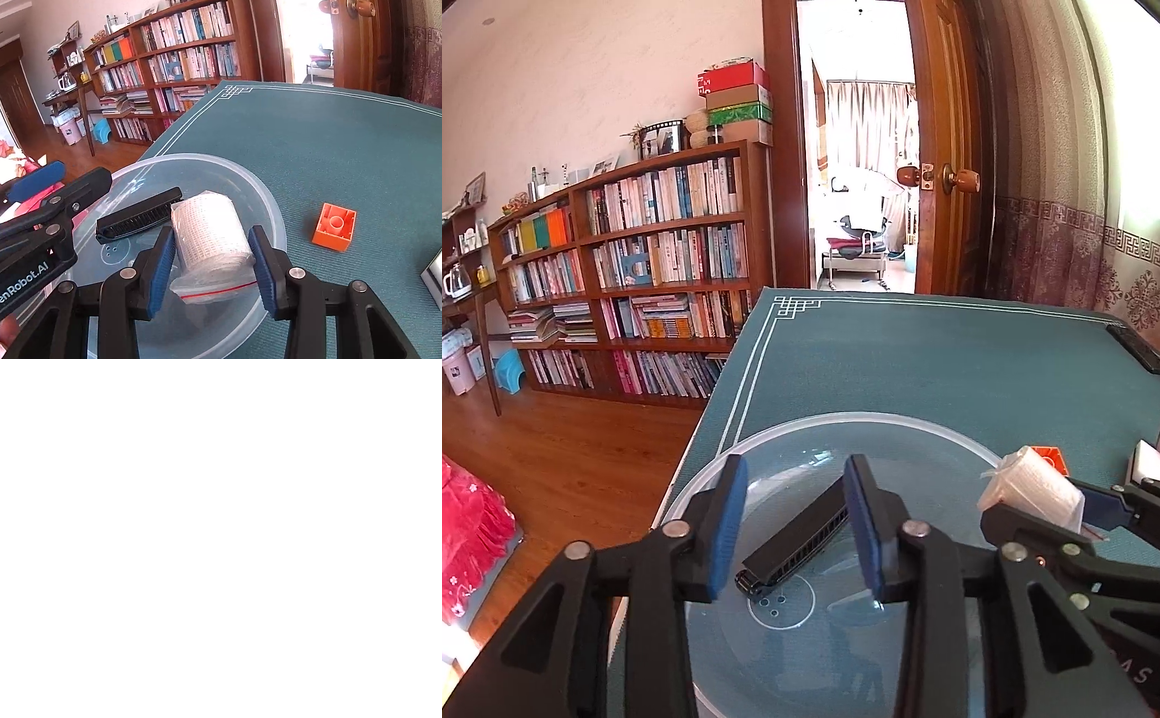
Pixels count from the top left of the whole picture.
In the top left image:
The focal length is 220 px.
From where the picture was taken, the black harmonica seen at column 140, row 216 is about 0.193 meters away.
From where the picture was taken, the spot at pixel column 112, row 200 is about 0.231 meters away.
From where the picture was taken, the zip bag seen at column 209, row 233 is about 0.096 meters away.
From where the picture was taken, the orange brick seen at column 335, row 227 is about 0.161 meters away.
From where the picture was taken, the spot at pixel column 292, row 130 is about 0.306 meters away.
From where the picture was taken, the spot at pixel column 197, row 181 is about 0.233 meters away.
